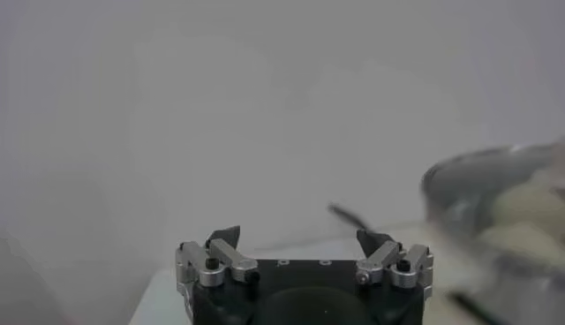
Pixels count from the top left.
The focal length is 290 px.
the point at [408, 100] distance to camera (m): 0.542
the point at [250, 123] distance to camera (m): 0.513
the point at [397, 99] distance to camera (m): 0.539
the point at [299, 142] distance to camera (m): 0.541
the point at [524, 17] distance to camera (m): 0.504
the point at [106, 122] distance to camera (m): 0.485
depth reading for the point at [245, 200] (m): 0.566
